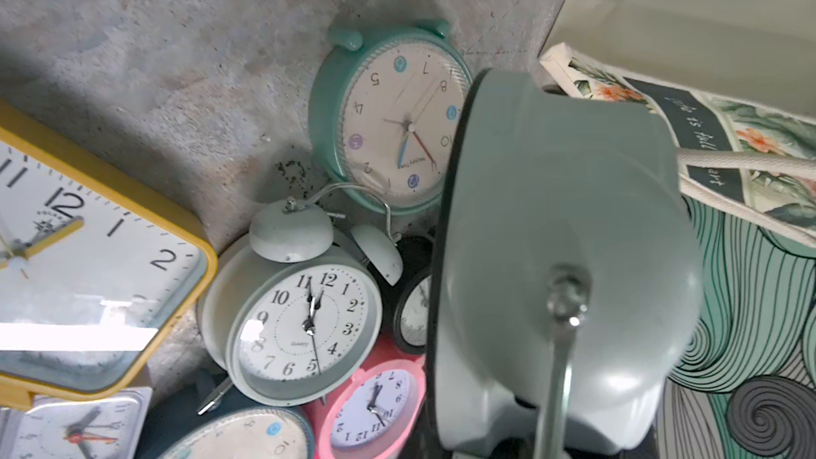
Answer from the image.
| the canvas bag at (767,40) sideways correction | 8.2 inches to the right |
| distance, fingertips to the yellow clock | 9.4 inches |
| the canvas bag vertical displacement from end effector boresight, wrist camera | 1.7 inches up |
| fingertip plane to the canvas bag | 10.4 inches |
